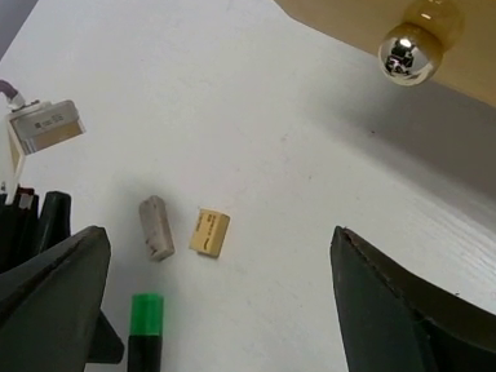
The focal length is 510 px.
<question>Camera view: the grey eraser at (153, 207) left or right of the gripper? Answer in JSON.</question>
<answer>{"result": "left"}</answer>
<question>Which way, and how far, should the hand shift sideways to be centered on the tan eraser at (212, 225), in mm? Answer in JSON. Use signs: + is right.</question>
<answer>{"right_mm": -16}</answer>
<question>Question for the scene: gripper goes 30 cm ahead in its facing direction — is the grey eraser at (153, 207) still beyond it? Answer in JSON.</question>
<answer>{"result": false}</answer>
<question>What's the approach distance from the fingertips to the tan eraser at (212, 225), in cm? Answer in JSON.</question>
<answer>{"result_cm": 13.5}</answer>
